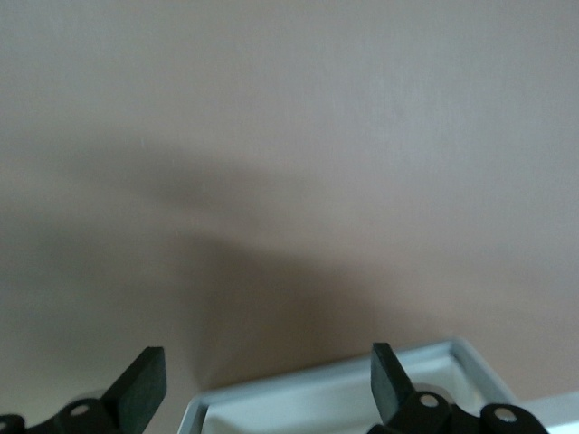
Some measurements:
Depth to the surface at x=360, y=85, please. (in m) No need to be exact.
0.29
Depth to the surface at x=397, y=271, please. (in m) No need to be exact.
0.33
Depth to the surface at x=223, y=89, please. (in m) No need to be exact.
0.29
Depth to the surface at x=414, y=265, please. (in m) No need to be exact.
0.33
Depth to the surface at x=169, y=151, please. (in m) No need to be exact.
0.30
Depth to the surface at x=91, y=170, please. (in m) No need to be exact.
0.31
